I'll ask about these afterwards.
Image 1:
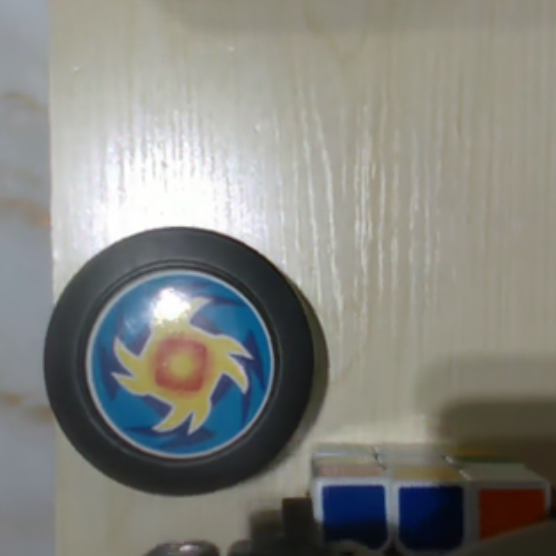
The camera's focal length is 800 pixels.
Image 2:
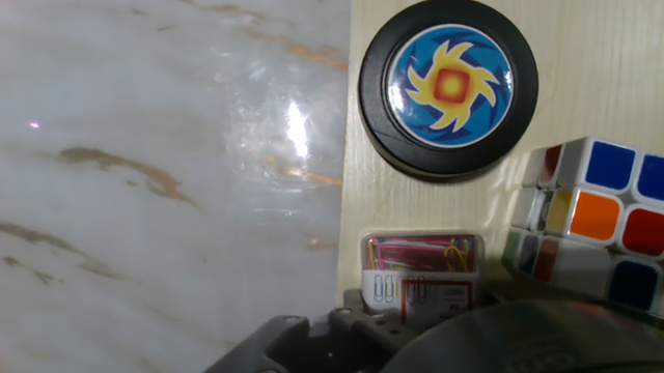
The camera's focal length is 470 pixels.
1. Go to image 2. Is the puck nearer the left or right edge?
right
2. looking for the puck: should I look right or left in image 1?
left
